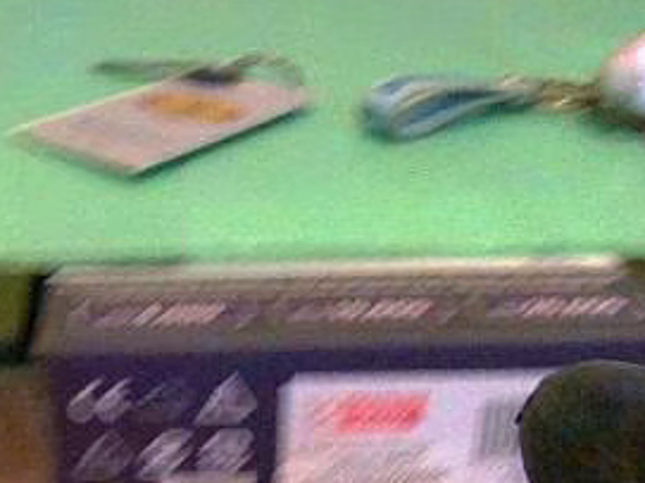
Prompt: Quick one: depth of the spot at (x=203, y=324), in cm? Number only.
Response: 19.5

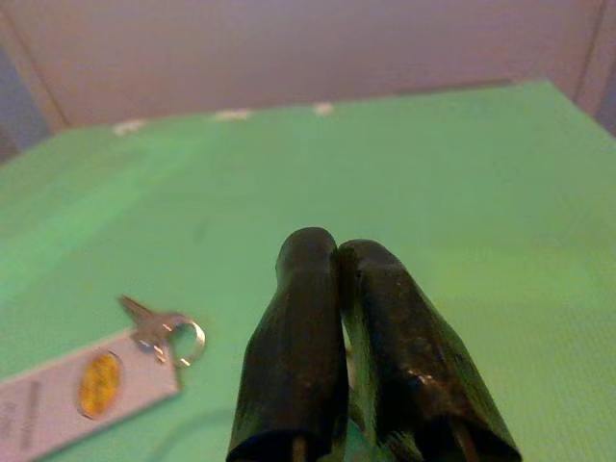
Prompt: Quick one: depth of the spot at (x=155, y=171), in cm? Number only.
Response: 37.0

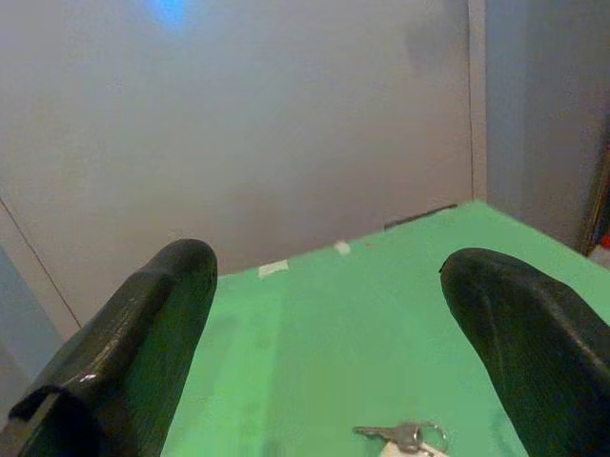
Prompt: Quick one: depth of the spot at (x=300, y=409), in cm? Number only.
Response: 34.9

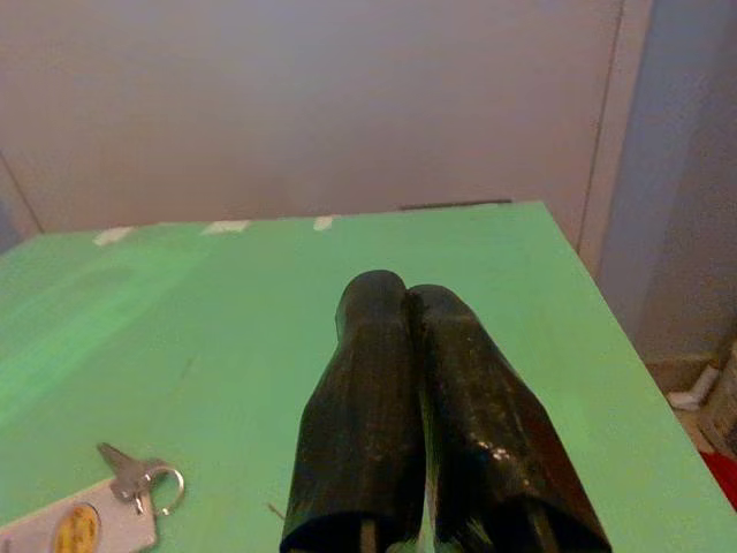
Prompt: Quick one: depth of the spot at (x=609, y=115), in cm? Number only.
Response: 63.0

